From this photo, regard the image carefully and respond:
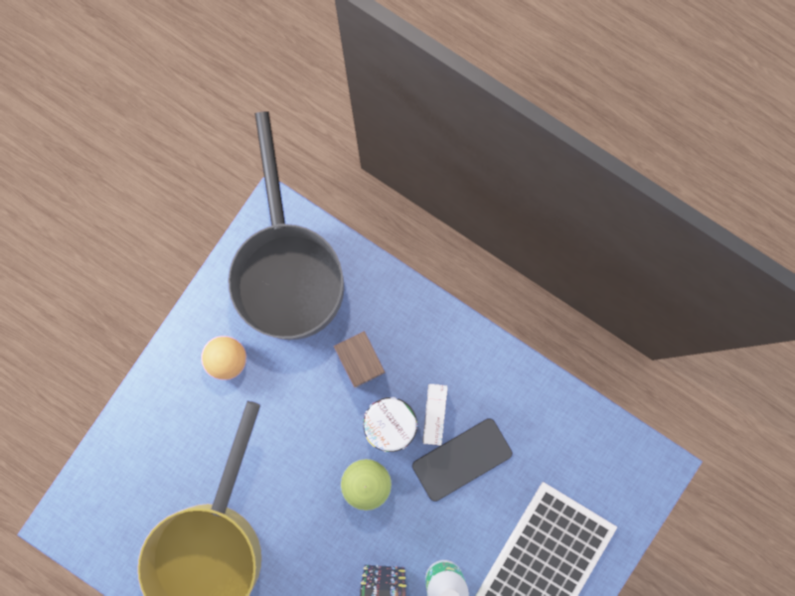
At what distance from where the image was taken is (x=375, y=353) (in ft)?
5.42

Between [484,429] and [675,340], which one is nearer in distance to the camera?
[484,429]

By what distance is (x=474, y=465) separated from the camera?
1.70m

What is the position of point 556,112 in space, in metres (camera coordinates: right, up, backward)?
(0.385, 0.447, -2.687)

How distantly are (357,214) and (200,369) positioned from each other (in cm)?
101.5

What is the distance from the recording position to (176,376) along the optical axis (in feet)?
5.64

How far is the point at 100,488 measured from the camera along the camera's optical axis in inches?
67.12

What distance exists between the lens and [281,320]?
5.655 feet

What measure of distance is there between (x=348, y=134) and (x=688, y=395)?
102.0 centimetres

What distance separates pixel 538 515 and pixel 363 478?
0.28m

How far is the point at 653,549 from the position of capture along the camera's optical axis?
2.60 meters

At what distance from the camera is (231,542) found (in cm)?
169.4

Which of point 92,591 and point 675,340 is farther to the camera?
point 92,591

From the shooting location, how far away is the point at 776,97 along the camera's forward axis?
2691 mm

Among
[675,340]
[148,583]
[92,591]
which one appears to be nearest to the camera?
[148,583]

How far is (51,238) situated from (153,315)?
0.31 metres

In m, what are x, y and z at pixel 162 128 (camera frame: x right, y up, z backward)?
(-0.566, 0.408, -2.683)
